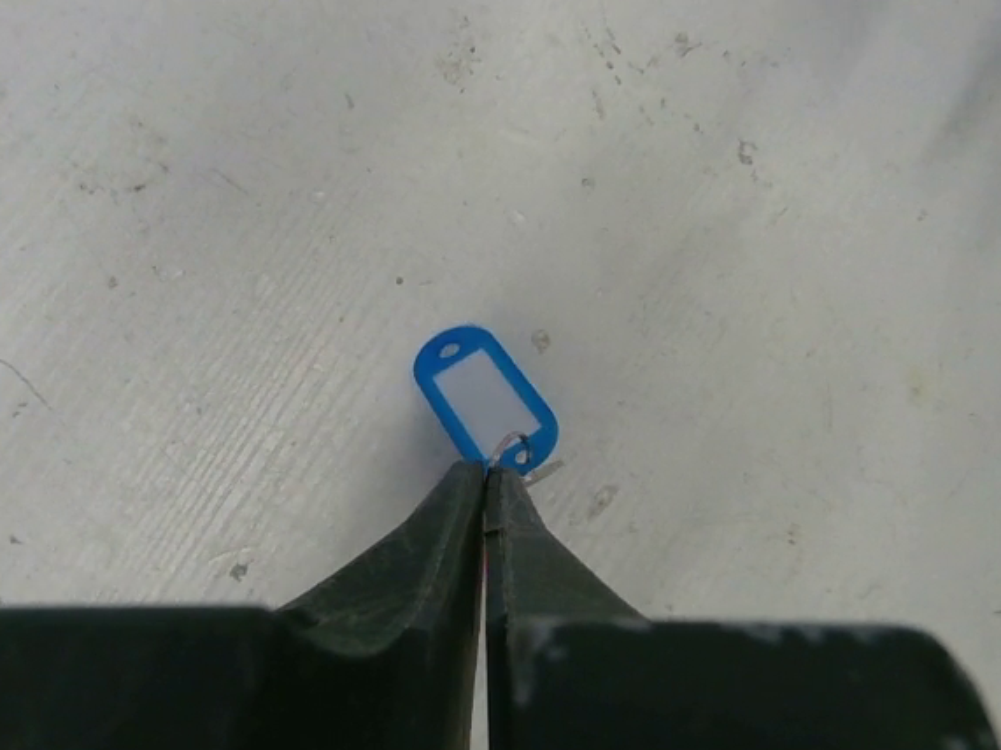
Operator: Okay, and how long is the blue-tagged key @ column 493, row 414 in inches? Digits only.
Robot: 1.6
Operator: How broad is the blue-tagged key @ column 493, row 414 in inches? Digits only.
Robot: 0.9
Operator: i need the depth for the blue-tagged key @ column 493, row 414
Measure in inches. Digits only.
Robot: 7.5
